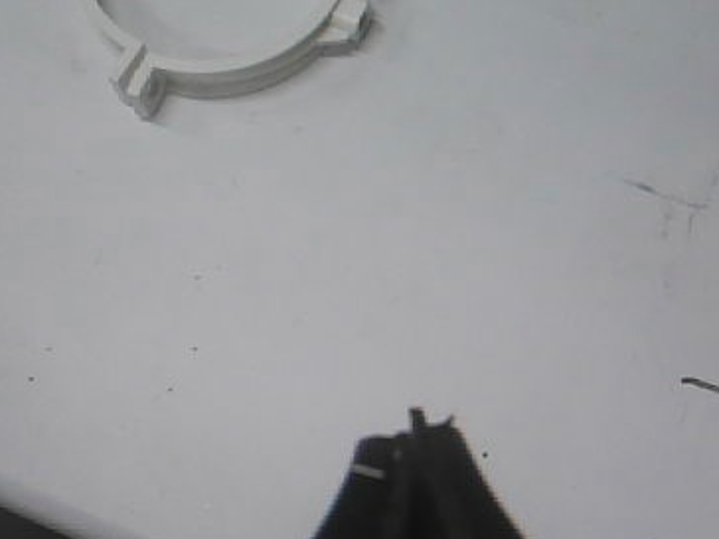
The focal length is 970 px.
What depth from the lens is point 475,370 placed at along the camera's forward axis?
14.73 inches

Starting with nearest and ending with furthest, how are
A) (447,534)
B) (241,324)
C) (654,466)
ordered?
(447,534), (654,466), (241,324)

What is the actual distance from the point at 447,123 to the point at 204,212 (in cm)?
10.8

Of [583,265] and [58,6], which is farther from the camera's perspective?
[58,6]

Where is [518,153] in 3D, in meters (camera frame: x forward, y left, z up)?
(0.404, -0.067, 0.049)

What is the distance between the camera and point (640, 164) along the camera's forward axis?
1.312 ft

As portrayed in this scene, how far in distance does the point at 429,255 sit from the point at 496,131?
63 mm

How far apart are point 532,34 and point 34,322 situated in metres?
0.24

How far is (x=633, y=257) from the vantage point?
0.39m

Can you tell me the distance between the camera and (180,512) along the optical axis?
360 millimetres

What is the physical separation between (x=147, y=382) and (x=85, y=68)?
14.3 centimetres

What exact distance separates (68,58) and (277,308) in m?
0.15

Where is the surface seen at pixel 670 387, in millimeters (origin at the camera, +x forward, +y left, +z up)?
(369, -119, -45)

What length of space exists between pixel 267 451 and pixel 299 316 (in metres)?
0.05

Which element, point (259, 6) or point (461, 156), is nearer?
point (461, 156)

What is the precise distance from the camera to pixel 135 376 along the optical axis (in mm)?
378

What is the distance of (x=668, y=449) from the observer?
14.23 inches

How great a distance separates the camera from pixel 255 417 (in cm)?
37.1

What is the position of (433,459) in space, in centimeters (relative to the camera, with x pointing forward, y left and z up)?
(10.4, -0.8, -2.0)

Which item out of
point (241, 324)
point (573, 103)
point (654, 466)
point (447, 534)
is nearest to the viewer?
point (447, 534)

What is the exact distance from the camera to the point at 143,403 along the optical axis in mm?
374

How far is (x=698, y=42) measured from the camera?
1.369 ft
